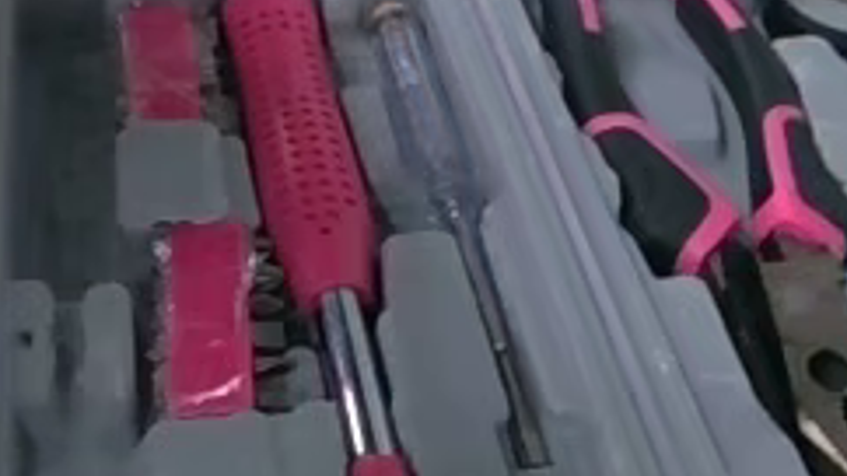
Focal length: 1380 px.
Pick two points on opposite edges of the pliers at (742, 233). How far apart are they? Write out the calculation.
True size: about 4.3 cm
Edges: (659, 275), (838, 186)
Apparent size = sqrt((838 - 659)^2 + (275 - 186)^2) = 200 px
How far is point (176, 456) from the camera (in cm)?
24.1
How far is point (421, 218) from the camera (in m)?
0.289
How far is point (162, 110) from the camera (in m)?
0.310
